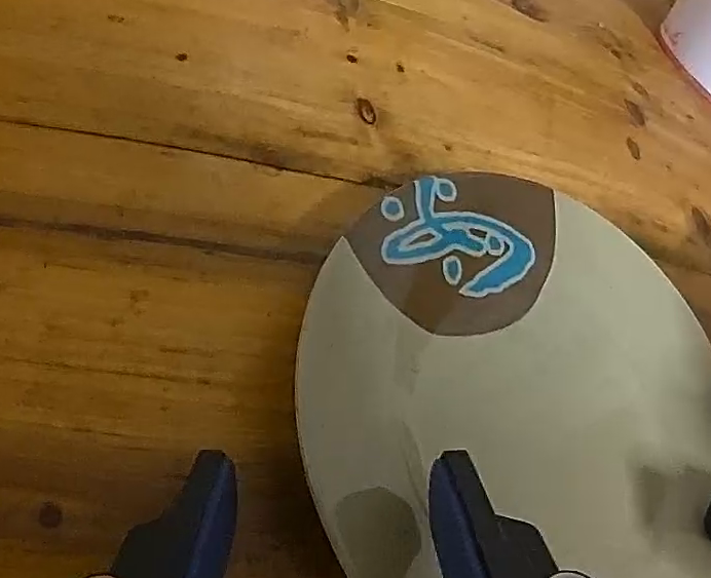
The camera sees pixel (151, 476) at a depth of 12.2 cm.
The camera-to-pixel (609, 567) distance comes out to 14.5 cm.
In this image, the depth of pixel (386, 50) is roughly 22.8 cm.
